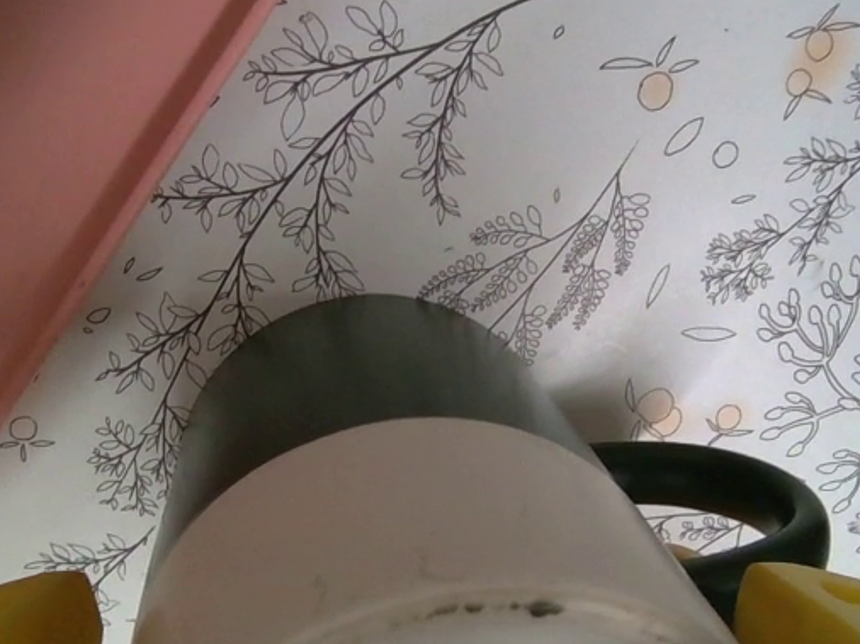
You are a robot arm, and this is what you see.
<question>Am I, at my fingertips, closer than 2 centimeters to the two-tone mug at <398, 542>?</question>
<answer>no</answer>
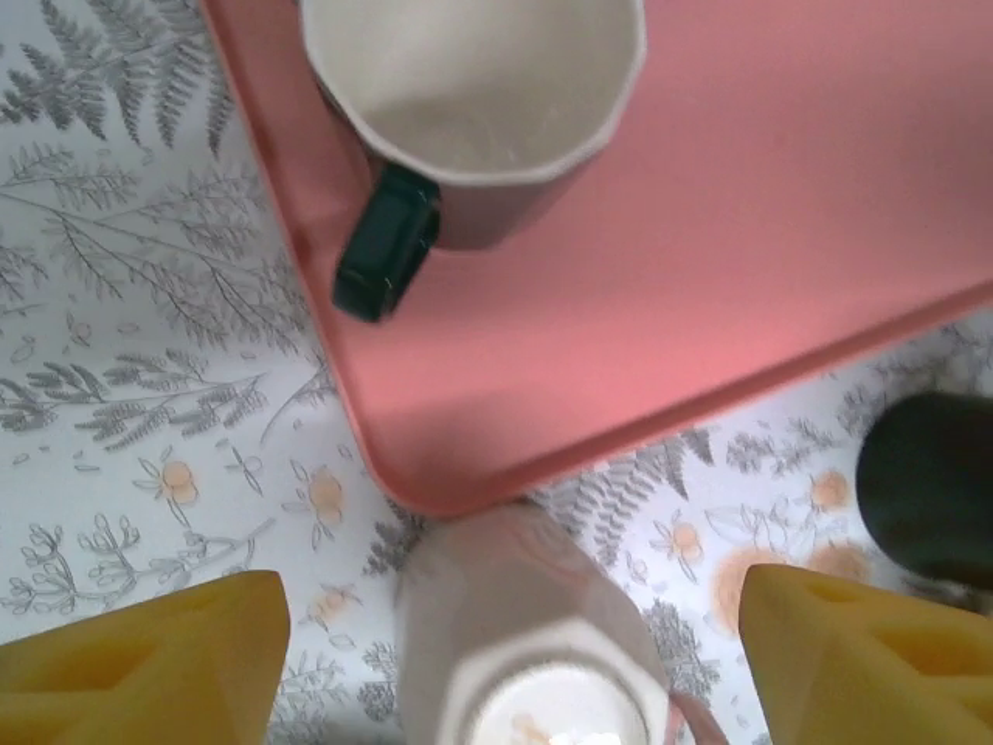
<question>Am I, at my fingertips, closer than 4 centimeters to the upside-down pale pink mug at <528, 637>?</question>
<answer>no</answer>
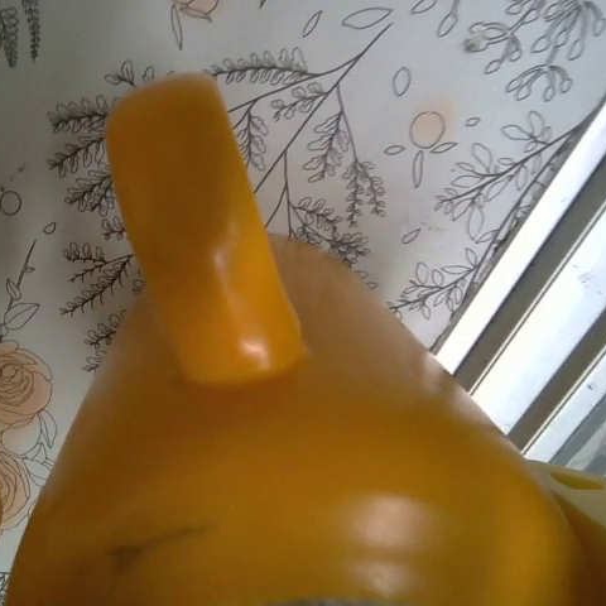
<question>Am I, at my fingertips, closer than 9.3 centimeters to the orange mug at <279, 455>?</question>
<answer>yes</answer>
